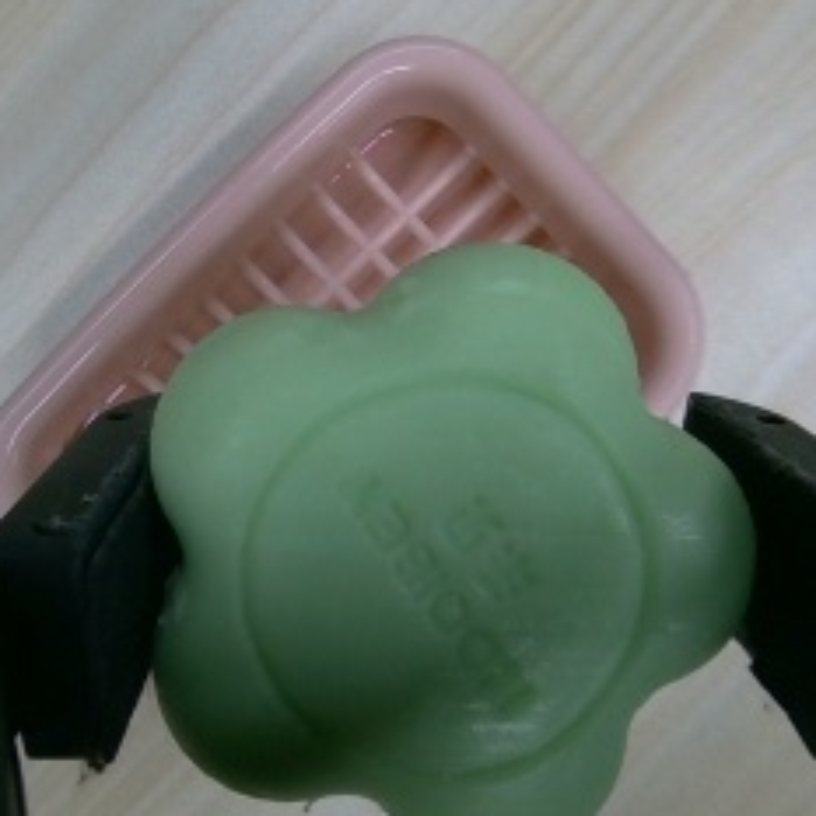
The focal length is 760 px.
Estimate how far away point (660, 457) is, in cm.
7.5
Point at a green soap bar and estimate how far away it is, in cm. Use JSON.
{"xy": [467, 541], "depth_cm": 7.1}
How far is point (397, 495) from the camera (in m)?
0.071
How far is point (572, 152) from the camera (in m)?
0.136
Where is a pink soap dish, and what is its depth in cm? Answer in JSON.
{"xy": [415, 162], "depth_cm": 15.6}
